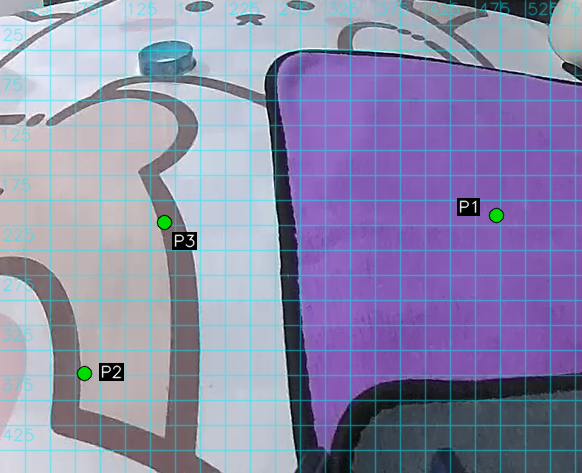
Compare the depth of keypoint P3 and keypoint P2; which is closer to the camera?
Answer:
keypoint P2
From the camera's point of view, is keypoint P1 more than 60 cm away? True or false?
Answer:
false
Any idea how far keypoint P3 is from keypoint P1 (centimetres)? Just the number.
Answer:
16.5
